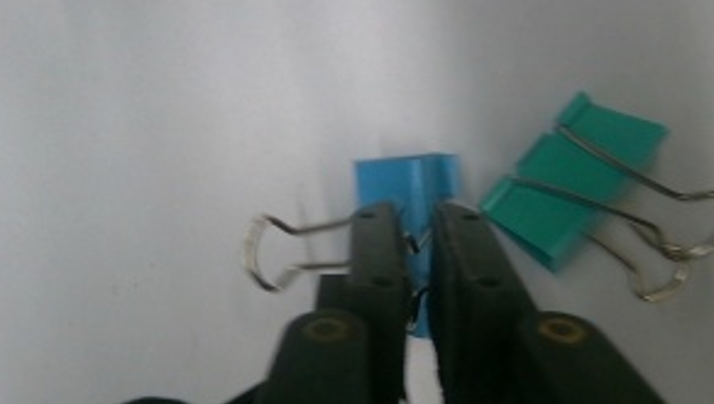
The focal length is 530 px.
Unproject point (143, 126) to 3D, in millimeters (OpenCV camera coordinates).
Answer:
(-62, -22, 158)

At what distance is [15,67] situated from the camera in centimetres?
16.1

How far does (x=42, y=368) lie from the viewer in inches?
6.06

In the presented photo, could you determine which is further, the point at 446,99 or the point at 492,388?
the point at 446,99

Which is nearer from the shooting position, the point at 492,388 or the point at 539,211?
the point at 492,388

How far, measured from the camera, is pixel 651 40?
151 millimetres

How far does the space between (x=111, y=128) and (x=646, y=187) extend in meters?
0.154

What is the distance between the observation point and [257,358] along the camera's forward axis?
0.150 meters

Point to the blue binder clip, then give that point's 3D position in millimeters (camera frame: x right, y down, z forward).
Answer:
(407, 175), at (12, -6, 129)

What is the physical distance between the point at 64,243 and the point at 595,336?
0.146 meters

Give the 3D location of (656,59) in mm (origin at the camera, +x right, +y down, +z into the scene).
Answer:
(85, -40, 150)

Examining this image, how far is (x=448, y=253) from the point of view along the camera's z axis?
0.094 metres

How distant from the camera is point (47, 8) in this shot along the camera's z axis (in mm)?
162

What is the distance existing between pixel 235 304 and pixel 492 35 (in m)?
0.106

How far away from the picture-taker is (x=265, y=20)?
0.158m

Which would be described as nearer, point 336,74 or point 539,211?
point 539,211

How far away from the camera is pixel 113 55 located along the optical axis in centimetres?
16.0

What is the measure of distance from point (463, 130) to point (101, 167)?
0.105m
